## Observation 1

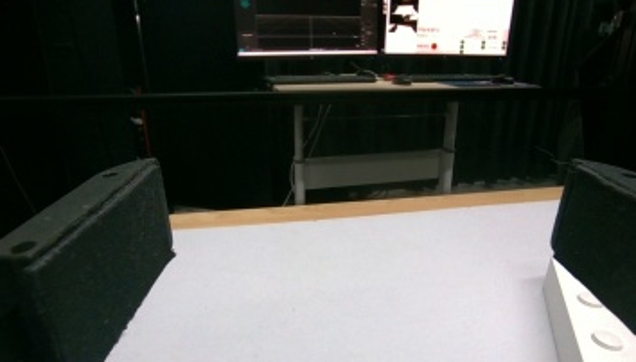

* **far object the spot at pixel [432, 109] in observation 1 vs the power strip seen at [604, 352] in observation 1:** The spot at pixel [432, 109] in observation 1.
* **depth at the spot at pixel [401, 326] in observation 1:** 0.28 metres.
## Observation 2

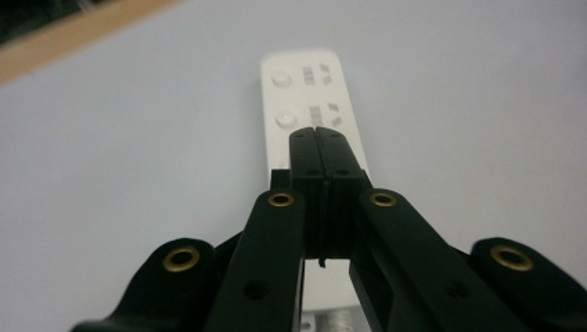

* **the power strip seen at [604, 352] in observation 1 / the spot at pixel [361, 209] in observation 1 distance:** 0.37 metres.
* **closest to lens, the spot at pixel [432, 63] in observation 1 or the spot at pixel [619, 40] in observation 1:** The spot at pixel [619, 40] in observation 1.
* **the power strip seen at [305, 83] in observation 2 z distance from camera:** 0.26 metres.
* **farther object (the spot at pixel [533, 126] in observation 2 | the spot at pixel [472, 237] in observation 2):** The spot at pixel [533, 126] in observation 2.
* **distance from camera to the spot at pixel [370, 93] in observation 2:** 0.29 metres.
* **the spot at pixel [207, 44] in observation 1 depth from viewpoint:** 1.91 metres.
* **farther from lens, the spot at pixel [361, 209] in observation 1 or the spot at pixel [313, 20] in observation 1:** The spot at pixel [313, 20] in observation 1.
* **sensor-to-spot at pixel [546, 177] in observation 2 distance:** 0.23 metres.
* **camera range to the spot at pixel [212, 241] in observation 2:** 0.22 metres.
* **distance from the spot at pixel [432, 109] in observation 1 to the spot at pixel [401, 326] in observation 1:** 2.16 metres.
